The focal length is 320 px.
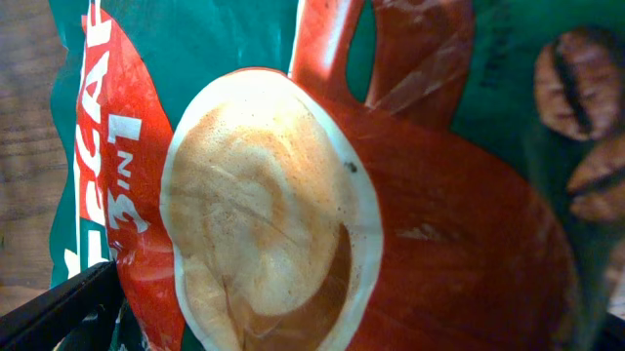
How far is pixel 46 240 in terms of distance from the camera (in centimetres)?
14.6

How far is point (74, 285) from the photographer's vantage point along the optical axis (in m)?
0.075

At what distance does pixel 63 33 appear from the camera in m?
0.139

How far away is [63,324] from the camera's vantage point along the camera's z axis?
6.9cm

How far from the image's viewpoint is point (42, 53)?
14.2 cm

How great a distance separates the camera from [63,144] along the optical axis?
0.466 ft

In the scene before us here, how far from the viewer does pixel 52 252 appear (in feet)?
0.478

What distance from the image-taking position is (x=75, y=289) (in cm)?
7.4
